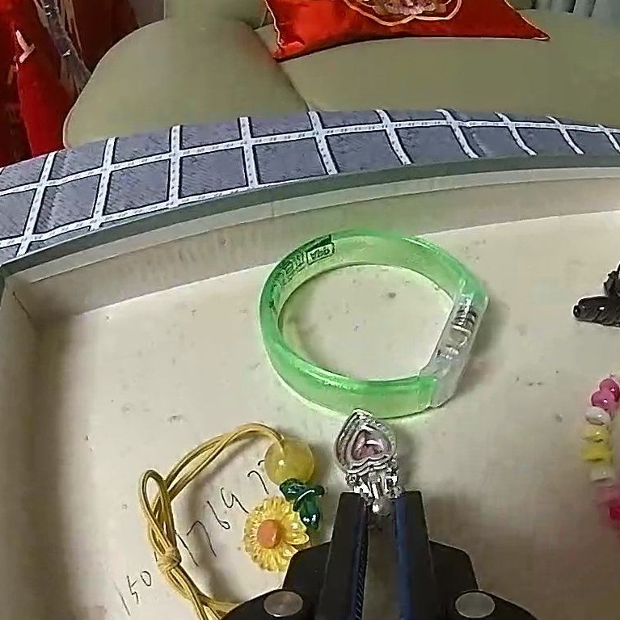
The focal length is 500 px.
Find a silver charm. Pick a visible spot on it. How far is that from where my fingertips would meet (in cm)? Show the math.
Where the fingertips would meet: at (382, 509), depth ≈ 13.1 cm
Silver charm: at (366, 444), depth ≈ 14.1 cm
Ahead = object depth - fingertip depth = 14.1 - 13.1 = 1.0 cm
Right of the fingertips ≈ -0.5 cm
Down from the fingertips ≈ -1.6 cm
Distance = sqrt(ahead^2 + right^2 + down^2) = sqrt(1.0^2 + (-0.5)^2 + (-1.6)^2) = 2.0 cm
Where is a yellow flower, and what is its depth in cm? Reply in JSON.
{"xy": [276, 532], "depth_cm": 12.0}
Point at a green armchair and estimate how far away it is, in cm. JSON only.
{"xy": [200, 65], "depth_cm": 43.5}
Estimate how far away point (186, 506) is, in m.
0.129
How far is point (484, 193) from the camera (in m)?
0.192
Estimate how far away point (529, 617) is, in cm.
7.4
